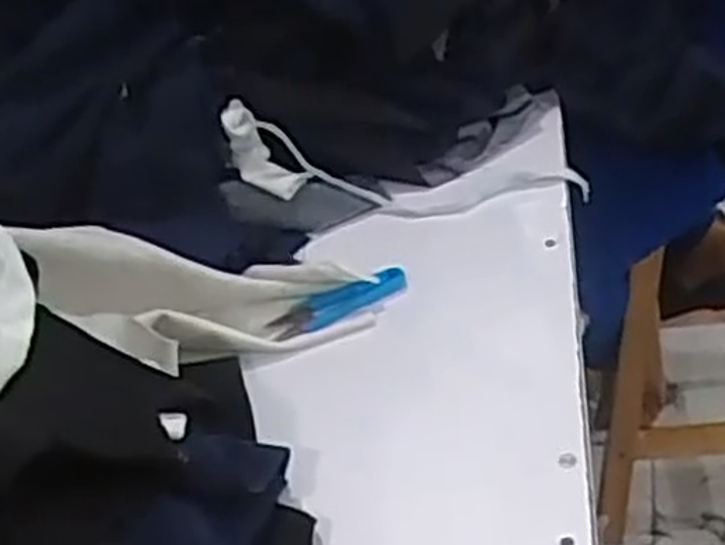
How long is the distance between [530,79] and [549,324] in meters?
0.344

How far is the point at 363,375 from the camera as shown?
781 mm

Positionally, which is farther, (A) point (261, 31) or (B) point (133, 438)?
(A) point (261, 31)

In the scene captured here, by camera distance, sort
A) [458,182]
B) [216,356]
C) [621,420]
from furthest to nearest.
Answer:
[621,420] → [458,182] → [216,356]

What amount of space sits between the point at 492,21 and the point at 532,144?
0.139m

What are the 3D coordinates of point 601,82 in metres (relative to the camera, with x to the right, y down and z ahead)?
(0.241, -0.191, 1.028)

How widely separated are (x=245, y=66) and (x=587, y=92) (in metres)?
0.347

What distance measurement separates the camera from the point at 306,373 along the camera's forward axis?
2.535ft

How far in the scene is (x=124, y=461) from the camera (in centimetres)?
52.4

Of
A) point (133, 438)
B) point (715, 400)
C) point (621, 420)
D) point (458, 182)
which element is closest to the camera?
point (133, 438)

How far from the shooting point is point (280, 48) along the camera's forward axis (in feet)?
3.023

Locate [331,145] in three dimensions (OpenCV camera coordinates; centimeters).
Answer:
(-2.8, -11.7, 95.6)

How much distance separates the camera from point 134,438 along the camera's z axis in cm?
54.5

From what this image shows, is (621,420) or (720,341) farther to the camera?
(720,341)

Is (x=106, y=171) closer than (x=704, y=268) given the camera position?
Yes

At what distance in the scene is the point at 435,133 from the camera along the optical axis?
38.57 inches

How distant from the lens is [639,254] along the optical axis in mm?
1136

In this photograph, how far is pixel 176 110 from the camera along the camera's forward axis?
873 millimetres

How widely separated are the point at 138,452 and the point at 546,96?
65.3cm

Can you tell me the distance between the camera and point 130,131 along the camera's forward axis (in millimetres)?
850

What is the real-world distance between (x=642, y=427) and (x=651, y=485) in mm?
173

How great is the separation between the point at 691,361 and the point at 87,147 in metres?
1.288

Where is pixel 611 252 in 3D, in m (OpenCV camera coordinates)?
(0.257, -0.020, 1.056)
